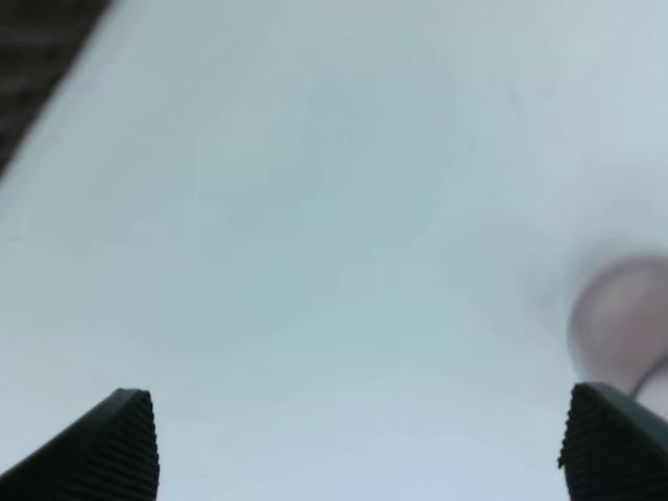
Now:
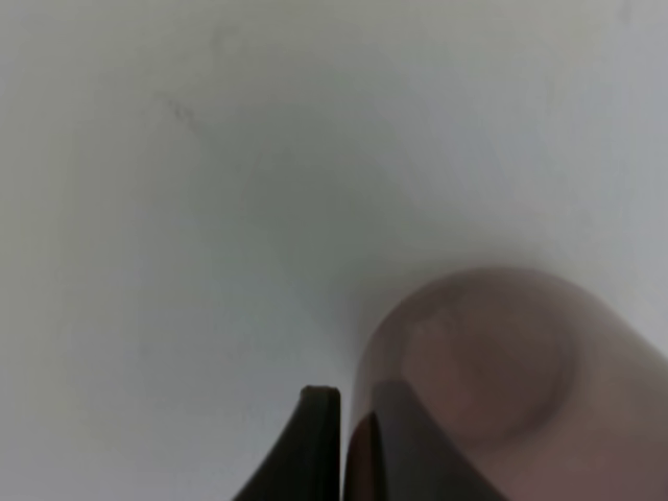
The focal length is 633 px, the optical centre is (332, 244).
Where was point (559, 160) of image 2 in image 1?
out of view
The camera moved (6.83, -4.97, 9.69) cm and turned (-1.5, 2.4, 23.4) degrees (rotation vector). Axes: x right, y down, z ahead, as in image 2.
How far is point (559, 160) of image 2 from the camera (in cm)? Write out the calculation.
Same point in image 1: out of view, so can't triangulate
Depth ≈ 13.9 cm
